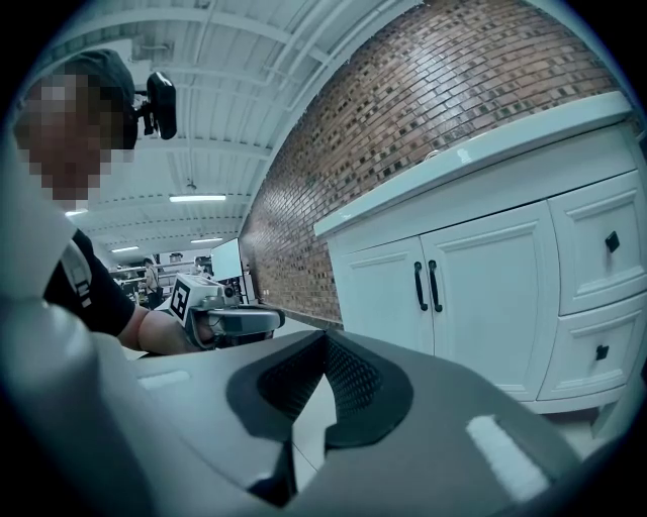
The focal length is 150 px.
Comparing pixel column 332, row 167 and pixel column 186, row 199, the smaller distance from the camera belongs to pixel column 332, row 167.
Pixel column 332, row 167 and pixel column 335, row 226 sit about 902 mm from each other.
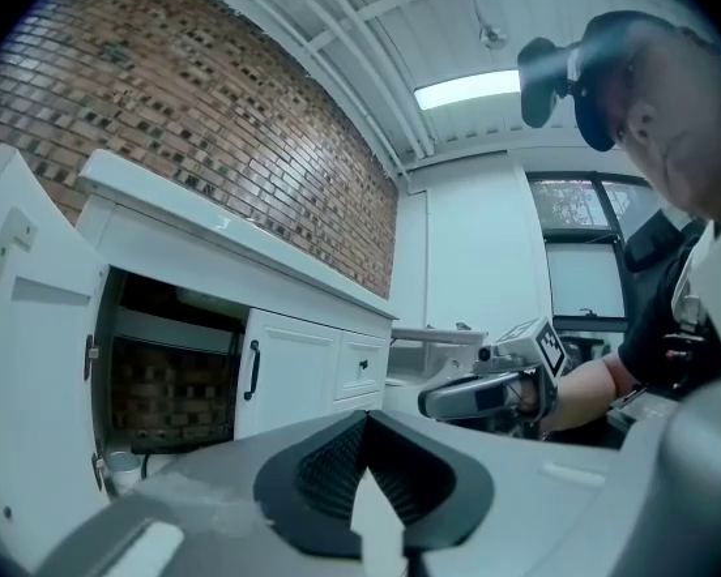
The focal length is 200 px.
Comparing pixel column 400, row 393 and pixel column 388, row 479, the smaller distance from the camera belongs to pixel column 388, row 479.
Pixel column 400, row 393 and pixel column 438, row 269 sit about 1423 mm from each other.
